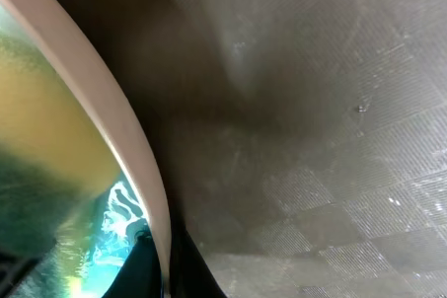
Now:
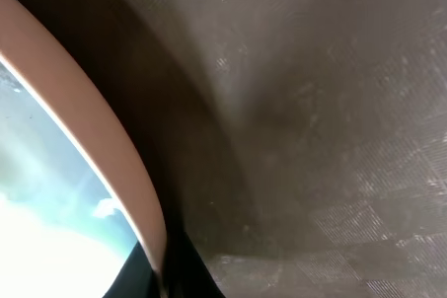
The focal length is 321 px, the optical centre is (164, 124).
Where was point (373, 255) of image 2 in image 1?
[303, 264]
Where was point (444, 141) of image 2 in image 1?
[331, 172]
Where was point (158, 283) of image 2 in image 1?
on the gripper
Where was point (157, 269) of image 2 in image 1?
on the gripper
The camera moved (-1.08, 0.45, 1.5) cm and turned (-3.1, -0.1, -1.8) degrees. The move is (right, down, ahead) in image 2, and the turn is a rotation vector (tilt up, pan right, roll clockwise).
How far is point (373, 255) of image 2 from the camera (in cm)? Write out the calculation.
Same point in image 1: (303, 264)
Lens distortion: small
Without the rotation = (303, 264) rotated by (3.1, 0.1, 1.8) degrees = (296, 248)
Parallax in x = 296 − 373 = -77 px
Pixels from centre = 296 − 164 = 132 px
Depth = (focal length × move right − pixels from centre × move ahead) ÷ parallax = (321 × (-1.08) − 132 × 1.5) ÷ (-77) = (-346.68 − 198) ÷ (-77) = -544.68 ÷ (-77) = 7.1 cm
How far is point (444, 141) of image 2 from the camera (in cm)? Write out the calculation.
Same point in image 1: (331, 172)
Lens distortion: small
Without the rotation = (331, 172) rotated by (3.1, 0.1, 1.8) degrees = (329, 160)
Parallax in x = 329 − 444 = -115 px
Pixels from centre = 329 − 164 = 165 px
Depth = (focal length × move right − pixels from centre × move ahead) ÷ parallax = (321 × (-1.08) − 165 × 1.5) ÷ (-115) = (-346.68 − 247.5) ÷ (-115) = -594.18 ÷ (-115) = 5.2 cm
